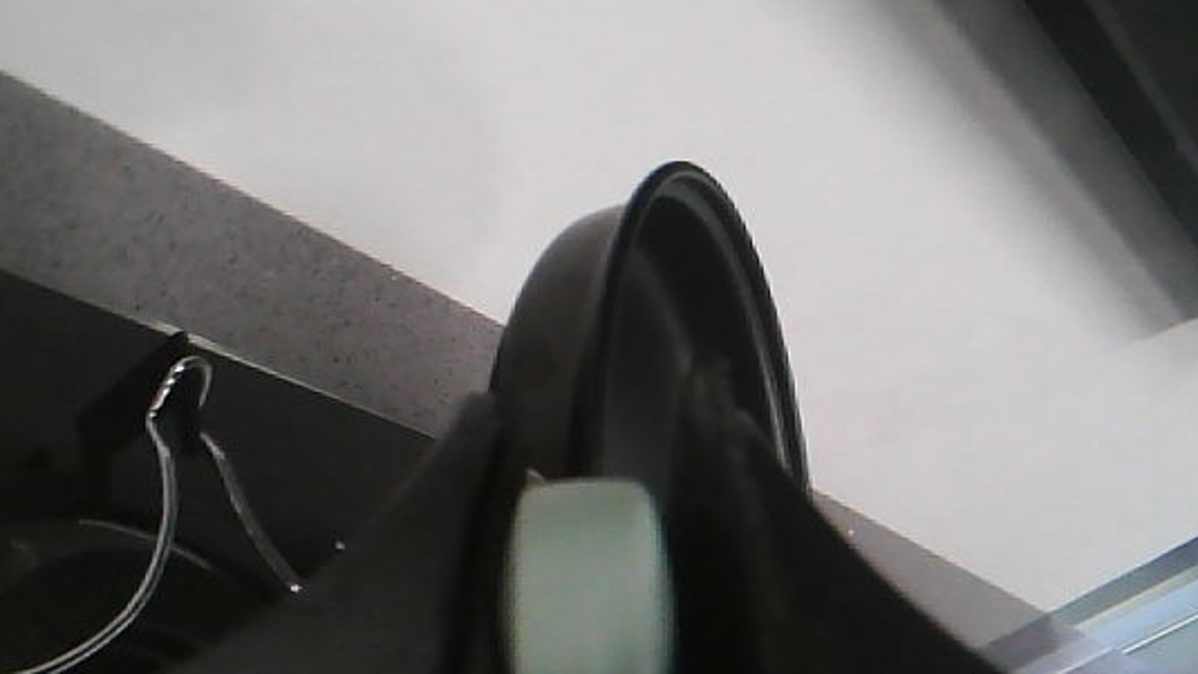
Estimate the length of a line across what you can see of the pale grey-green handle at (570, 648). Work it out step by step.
Physical size ≈ 1.3 cm
Edge pixels: (507, 648), (672, 648)
Apparent size = 672 - 507 = 165 px
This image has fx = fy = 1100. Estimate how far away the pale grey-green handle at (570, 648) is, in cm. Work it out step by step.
Depth = focal length × physical size / apparent size = 1100 × 1.3 / 165 = 8.7 cm
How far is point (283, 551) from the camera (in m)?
0.385
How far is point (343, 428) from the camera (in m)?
0.451
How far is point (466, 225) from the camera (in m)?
0.547
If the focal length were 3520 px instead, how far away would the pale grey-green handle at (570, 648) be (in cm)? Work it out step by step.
Depth = focal length × physical size / apparent size = 3520 × 1.3 / 165 = 27.7 cm
